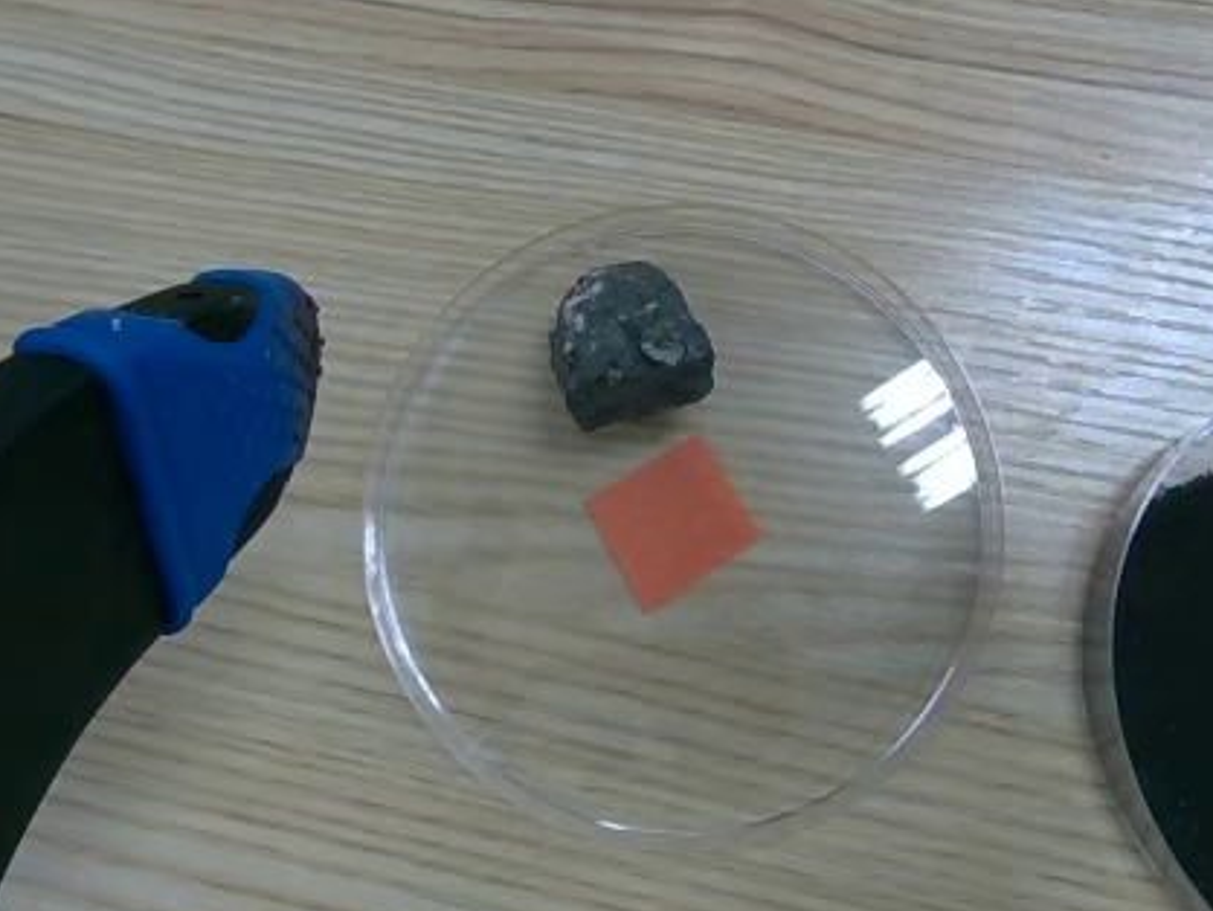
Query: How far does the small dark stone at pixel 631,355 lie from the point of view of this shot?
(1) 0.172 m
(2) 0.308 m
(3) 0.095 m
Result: 1
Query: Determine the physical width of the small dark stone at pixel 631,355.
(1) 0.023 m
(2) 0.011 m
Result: 1
